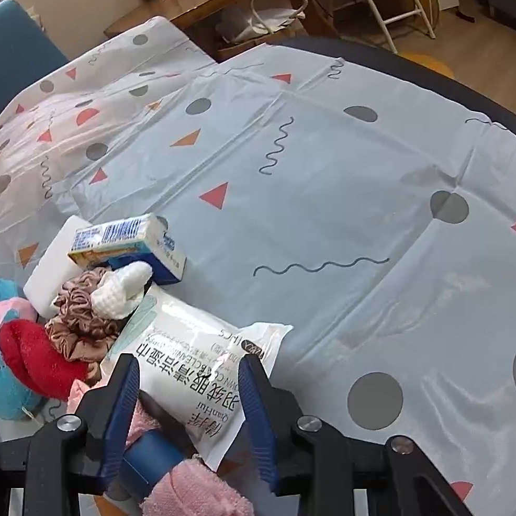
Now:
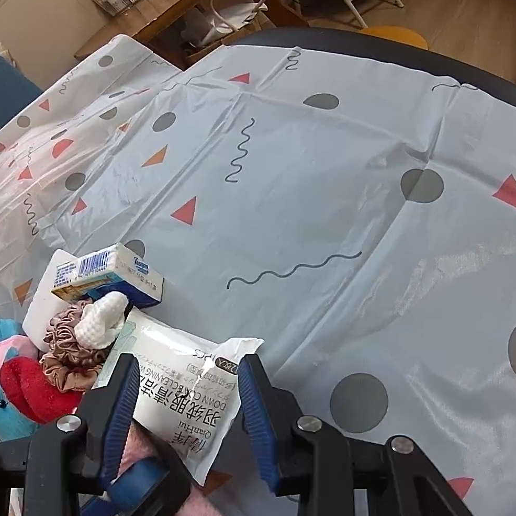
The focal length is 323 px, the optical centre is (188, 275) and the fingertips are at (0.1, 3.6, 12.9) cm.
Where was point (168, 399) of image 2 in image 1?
[189, 378]
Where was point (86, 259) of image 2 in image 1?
[112, 226]
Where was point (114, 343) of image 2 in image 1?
[132, 315]
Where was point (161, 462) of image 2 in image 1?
[173, 443]
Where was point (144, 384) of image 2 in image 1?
[163, 362]
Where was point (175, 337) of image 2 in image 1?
[198, 316]
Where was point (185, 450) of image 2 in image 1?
[199, 433]
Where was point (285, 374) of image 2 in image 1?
[307, 364]
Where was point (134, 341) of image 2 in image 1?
[154, 316]
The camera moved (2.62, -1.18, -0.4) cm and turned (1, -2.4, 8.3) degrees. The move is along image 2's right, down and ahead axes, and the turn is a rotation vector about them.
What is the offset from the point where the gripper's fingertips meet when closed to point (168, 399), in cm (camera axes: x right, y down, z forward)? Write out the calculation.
Same point in image 1: (189, 378)
Lens distortion: small
With the camera's turn undone = (189, 378) rotated by (-1, 2.4, -8.3) degrees = (218, 382)
Disparity in x = 218 − 168 = 50 px
Pixels from centre = 218 − 188 = 30 px
Depth = (focal length × move right − pixels from centre × move ahead) ÷ disparity = (323 × 2.62 − 30 × (-0.4)) ÷ 50 = (846.26 − (-12)) ÷ 50 = 858.26 ÷ 50 = 17.2 cm
Right of the camera ≈ -1.1 cm
Down from the camera ≈ 6.9 cm
Offset = (right, down, depth) − fingertips = (-1.1, 6.9, 17.2) − (0.1, 3.6, 12.9) = (-1.2, 3.3, 4.3) cm
Is that point where the fingertips would close? no
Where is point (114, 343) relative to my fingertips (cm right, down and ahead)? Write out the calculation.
Same point in image 1: (132, 315)
Lens distortion: small
With the camera's turn undone = (132, 315) rotated by (-1, 2.4, -8.3) degrees = (152, 327)
Disparity in x = 152 − 114 = 38 px
Pixels from centre = 152 − 188 = -36 px
Depth = (focal length × move right − pixels from centre × move ahead) ÷ disparity = (323 × 2.62 − (-36) × (-0.4)) ÷ 38 = (846.26 − 14.4) ÷ 38 = 831.86 ÷ 38 = 21.9 cm
Right of the camera ≈ -5.2 cm
Down from the camera ≈ 4.7 cm
Offset = (right, down, depth) − fingertips = (-5.2, 4.7, 21.9) − (0.1, 3.6, 12.9) = (-5.3, 1.1, 9.0) cm
Is that point where the fingertips would close? no
